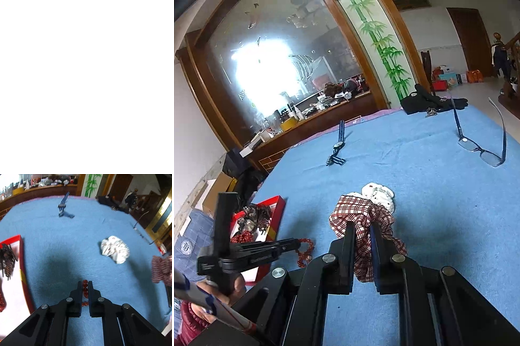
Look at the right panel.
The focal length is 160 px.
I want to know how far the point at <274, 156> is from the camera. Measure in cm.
117.5

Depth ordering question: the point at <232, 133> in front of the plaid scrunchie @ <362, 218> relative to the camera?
no

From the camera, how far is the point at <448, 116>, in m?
0.431

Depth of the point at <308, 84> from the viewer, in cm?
95.0

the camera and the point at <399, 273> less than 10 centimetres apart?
yes

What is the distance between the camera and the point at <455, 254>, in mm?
162

